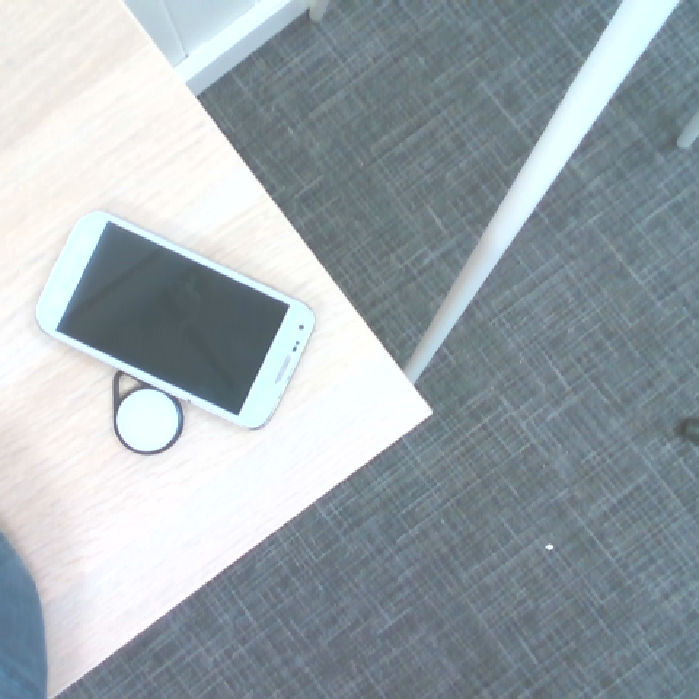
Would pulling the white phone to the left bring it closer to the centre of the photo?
no
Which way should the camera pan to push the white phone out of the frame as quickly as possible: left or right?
right
